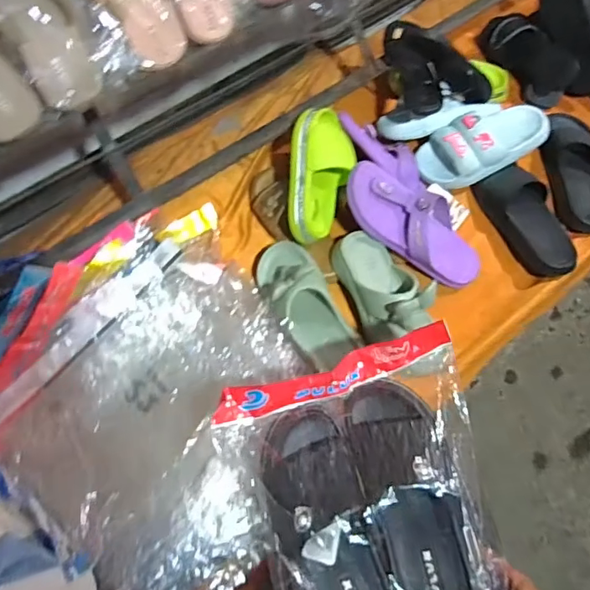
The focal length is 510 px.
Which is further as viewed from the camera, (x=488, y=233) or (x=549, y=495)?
(x=549, y=495)

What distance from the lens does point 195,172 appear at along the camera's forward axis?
830 mm

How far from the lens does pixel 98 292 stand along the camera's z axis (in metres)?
0.737

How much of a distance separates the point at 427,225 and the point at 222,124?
18.52 inches

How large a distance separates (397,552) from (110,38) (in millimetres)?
651

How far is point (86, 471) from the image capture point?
72.9 cm

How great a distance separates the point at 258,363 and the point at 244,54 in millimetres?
717

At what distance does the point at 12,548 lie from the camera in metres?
0.598

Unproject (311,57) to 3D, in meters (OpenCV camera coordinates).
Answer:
(0.036, -0.535, 1.053)

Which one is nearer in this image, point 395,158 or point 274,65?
point 395,158

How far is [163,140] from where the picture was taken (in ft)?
3.193

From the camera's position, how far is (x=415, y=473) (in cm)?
57.5

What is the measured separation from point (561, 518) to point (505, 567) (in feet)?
3.037

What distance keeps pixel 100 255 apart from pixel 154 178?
250mm

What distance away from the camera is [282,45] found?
3.502ft

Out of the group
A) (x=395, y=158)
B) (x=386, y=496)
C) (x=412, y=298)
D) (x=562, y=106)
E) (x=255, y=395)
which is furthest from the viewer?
(x=562, y=106)

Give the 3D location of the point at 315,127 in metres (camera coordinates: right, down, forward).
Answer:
(0.033, -0.281, 0.799)

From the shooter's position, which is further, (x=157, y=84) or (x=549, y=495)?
(x=549, y=495)

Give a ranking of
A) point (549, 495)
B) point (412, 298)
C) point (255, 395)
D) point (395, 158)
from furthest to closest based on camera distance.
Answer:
point (549, 495) > point (395, 158) > point (412, 298) > point (255, 395)

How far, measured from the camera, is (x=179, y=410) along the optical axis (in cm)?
75.9

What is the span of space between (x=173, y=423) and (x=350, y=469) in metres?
0.282

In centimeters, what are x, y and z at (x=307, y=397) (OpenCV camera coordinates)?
(1.4, 11.6, 64.3)

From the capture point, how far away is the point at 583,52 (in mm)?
900
